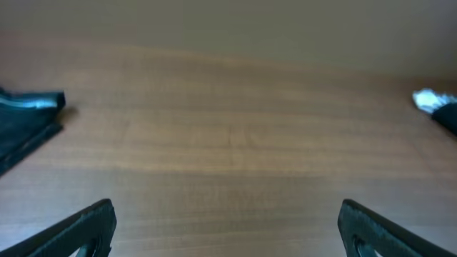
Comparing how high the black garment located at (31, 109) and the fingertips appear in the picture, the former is higher.
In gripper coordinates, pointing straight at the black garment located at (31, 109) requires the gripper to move down.
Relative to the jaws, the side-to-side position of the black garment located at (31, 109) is 0.27 m left.
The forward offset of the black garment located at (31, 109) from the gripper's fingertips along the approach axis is 0.22 m.
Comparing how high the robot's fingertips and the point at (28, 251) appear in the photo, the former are higher.
